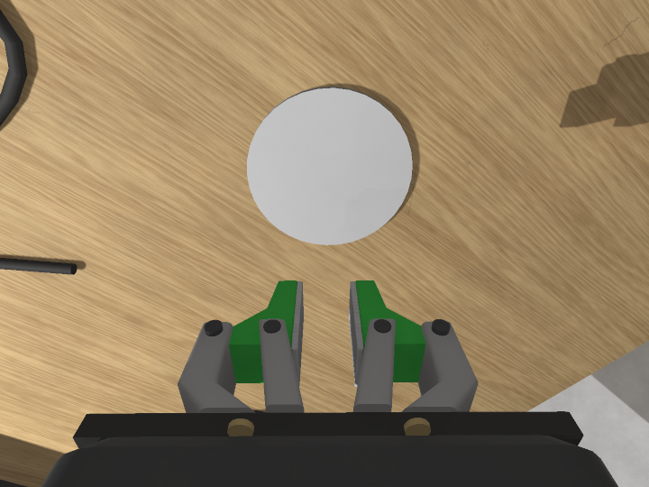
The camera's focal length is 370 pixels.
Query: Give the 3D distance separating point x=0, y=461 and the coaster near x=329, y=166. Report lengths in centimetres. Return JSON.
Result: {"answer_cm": 42.9}
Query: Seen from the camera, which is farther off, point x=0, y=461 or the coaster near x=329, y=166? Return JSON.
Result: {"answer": "point x=0, y=461"}
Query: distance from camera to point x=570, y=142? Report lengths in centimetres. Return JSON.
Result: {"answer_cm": 20.1}
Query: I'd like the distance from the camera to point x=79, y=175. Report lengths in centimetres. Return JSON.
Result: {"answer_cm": 20.6}
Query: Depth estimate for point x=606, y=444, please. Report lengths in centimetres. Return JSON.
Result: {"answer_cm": 46.6}
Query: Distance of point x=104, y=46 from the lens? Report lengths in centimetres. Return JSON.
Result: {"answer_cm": 17.3}
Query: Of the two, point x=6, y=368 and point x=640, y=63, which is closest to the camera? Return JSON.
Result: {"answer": "point x=640, y=63"}
